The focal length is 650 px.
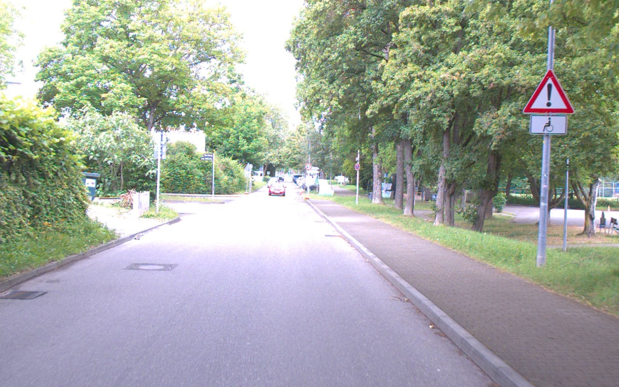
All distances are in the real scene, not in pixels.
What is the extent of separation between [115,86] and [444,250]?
26161 millimetres

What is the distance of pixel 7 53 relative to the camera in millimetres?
31890

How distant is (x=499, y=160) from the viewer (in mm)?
22016

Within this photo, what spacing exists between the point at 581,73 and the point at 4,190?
15.1 m

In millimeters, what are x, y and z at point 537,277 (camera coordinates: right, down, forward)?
(3419, 1203, 9752)

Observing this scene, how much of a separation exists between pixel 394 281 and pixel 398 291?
0.93 m

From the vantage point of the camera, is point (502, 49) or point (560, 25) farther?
point (502, 49)

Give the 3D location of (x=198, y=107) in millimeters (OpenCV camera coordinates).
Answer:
(-6610, -4862, 38253)

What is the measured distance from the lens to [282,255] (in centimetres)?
1367

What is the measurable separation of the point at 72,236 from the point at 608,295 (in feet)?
31.6

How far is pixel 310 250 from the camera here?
14.7m

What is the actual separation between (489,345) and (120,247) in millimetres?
10128

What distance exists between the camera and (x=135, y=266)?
11562mm

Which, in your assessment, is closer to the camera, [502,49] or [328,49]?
[502,49]

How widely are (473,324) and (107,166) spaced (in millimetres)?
23687

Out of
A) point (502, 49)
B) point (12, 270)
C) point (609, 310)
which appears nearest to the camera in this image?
point (609, 310)

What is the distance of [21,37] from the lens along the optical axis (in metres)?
36.1

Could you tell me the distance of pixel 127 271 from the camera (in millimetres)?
10820

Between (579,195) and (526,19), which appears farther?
(579,195)

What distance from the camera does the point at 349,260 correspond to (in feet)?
42.8

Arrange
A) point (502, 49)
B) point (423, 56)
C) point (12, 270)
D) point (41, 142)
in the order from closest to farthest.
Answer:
point (12, 270)
point (41, 142)
point (502, 49)
point (423, 56)

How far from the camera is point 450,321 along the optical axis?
22.7 feet

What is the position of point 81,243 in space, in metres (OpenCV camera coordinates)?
(-4.38, 0.92, 12.41)
